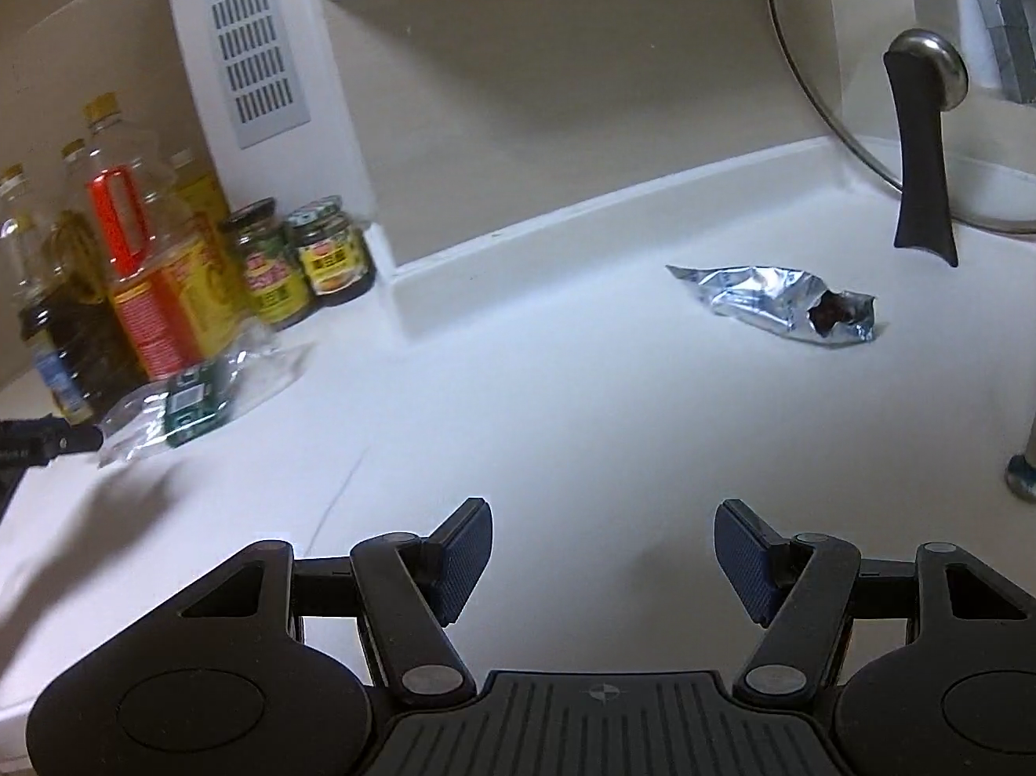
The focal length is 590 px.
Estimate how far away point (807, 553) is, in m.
0.090
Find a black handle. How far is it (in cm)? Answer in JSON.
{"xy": [927, 141], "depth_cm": 34.7}
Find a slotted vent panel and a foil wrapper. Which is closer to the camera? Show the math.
Slotted vent panel: at (243, 24), depth ~ 44.1 cm
Foil wrapper: at (774, 302), depth ~ 34.5 cm
Comparison: 34.5 < 44.1
Closer: foil wrapper
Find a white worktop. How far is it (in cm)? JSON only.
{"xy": [605, 377], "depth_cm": 35.0}
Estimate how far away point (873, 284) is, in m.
0.381
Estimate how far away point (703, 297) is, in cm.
41.0
